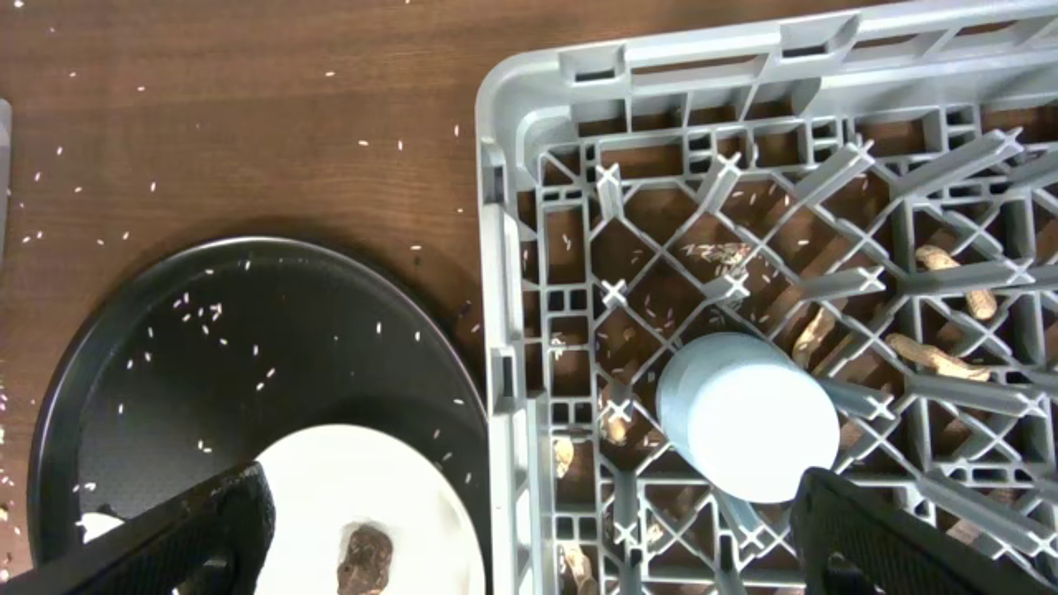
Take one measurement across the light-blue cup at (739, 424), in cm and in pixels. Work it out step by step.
True span ≈ 5.6 cm
Opposite edges: (699, 470), (794, 363)
Apparent span = √((794 − 699)² + (470 − 363)²) = 143 px
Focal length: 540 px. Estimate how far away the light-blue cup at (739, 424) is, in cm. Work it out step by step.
Depth = focal length × true span ÷ apparent span = 540 × 5.6 ÷ 143 = 21.1 cm
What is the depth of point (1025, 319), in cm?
27.7
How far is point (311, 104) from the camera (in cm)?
38.4
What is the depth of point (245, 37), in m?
0.399
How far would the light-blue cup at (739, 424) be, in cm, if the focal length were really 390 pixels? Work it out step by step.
Depth = focal length × true span ÷ apparent span = 390 × 5.6 ÷ 143 = 15.3 cm
